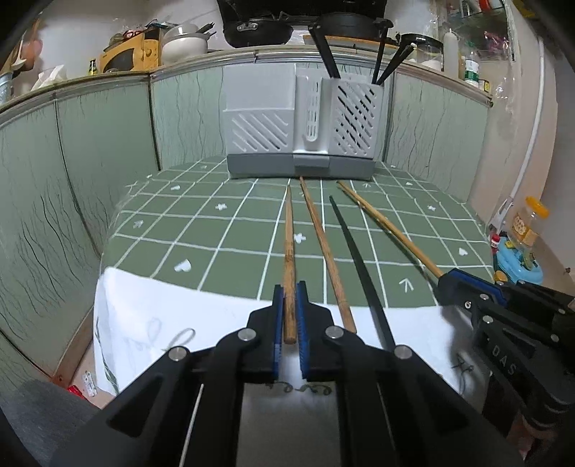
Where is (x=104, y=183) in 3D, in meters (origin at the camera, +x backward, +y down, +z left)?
(-0.529, -0.182, 0.606)

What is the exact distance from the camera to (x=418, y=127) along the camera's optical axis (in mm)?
584

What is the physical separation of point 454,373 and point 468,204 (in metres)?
0.31

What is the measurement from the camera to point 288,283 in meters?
0.14

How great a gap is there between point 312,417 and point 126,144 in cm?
89.4

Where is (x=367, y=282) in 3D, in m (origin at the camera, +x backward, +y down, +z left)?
(-0.166, 0.035, -0.064)

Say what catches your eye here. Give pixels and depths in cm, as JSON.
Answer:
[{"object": "white cloth", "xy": [162, 315], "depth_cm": 13.2}, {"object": "white slotted utensil holder", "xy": [301, 133], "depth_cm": 30.3}, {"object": "green checked tablecloth", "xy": [229, 247], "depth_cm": 19.9}, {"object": "black chopstick", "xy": [355, 258], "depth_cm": 18.7}]

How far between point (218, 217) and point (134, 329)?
0.15m

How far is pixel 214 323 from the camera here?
0.439 ft

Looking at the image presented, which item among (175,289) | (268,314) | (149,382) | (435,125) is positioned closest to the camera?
(149,382)

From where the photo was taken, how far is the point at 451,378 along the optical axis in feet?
0.30

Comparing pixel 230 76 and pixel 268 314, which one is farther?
pixel 230 76

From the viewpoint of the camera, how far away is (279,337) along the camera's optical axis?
0.263 ft

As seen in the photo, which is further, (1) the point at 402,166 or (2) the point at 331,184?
(1) the point at 402,166

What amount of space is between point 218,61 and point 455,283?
847 mm

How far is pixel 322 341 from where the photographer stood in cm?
7.5

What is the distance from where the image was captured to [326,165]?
312mm

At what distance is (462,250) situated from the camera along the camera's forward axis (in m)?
0.20
